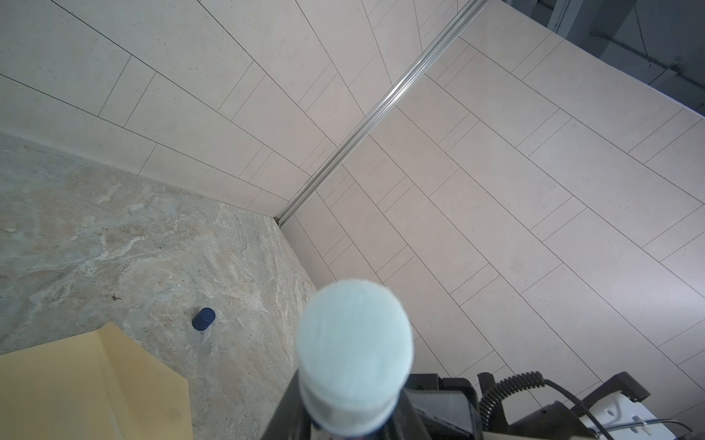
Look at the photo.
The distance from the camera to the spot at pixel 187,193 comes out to 0.608 metres.
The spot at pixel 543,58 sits 0.664 metres from the camera.
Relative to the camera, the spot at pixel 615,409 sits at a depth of 0.265 metres.
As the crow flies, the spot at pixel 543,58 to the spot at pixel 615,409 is 0.778 metres.
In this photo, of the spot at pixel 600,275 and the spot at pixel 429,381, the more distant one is the spot at pixel 600,275.
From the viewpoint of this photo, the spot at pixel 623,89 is 0.591 metres away.
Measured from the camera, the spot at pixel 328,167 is 0.883 metres away.
